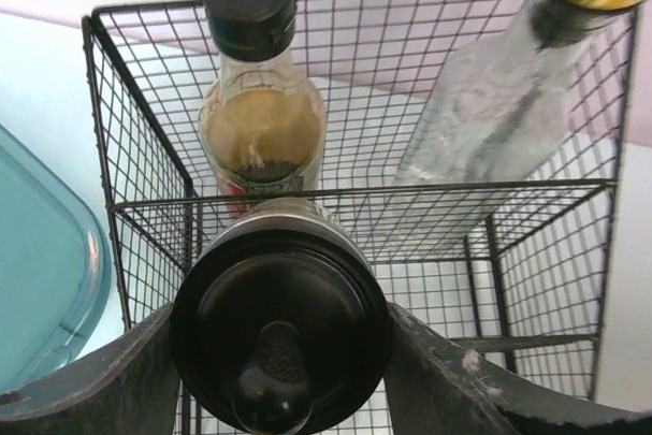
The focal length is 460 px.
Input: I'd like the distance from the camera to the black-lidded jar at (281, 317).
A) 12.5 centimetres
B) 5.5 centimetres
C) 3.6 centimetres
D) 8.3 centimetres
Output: A) 12.5 centimetres
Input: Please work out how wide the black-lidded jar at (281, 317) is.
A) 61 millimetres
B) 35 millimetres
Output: A) 61 millimetres
